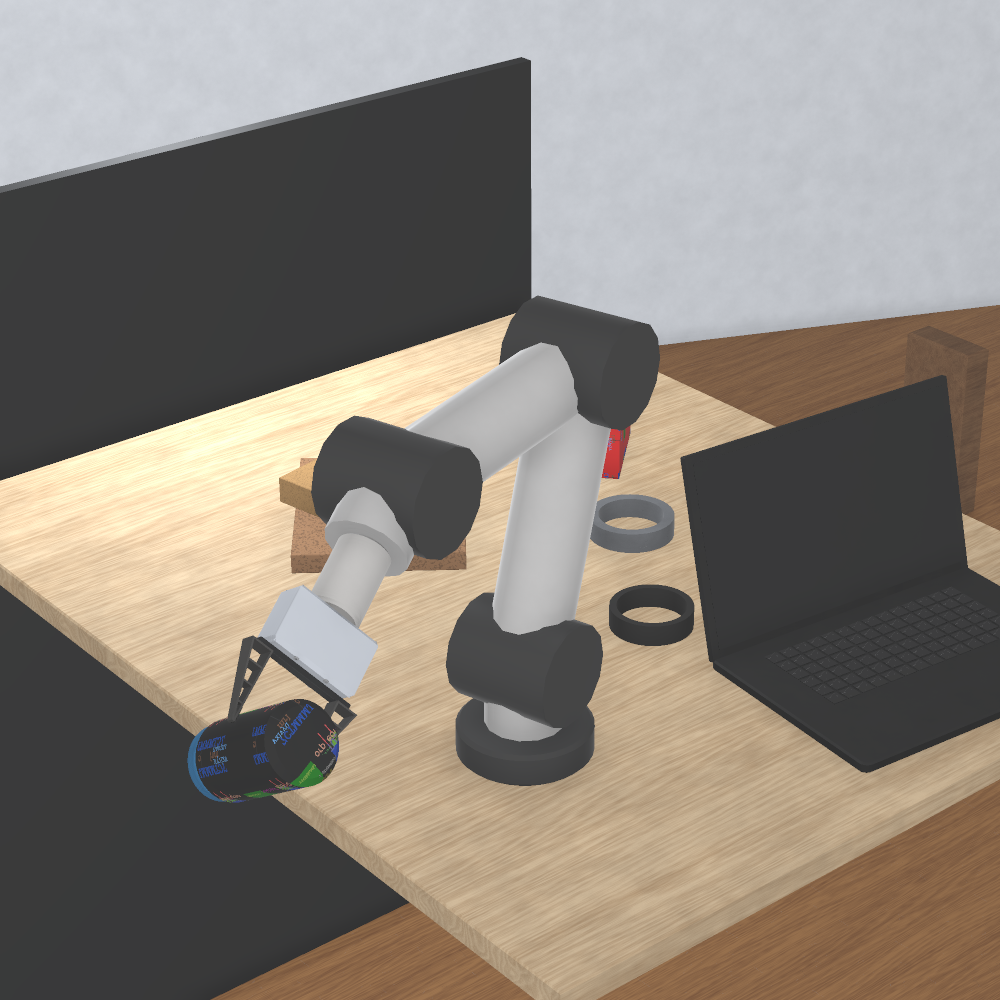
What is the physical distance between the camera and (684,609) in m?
2.575

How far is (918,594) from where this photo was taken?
2599mm

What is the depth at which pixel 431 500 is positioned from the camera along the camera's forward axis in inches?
81.77

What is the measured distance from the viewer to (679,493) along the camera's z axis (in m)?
2.845

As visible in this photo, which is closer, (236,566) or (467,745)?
(467,745)

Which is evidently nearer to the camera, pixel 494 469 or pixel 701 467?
pixel 494 469

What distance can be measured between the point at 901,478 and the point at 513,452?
23.44 inches

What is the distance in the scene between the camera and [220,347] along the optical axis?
3.031 metres

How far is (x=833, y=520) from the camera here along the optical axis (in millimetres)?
2541

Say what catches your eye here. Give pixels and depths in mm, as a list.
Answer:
- jar [264,752]: 1916 mm

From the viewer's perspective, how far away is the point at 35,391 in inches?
113.23

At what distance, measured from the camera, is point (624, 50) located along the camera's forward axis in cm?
516.7

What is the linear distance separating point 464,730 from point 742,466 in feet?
1.350

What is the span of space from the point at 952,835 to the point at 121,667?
1720mm

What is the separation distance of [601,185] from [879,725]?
307.3 cm

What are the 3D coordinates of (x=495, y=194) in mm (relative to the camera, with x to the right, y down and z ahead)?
(-6, -415, 3237)

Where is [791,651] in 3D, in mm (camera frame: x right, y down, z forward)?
(305, 158, 2493)

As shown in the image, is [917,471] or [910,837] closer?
[917,471]
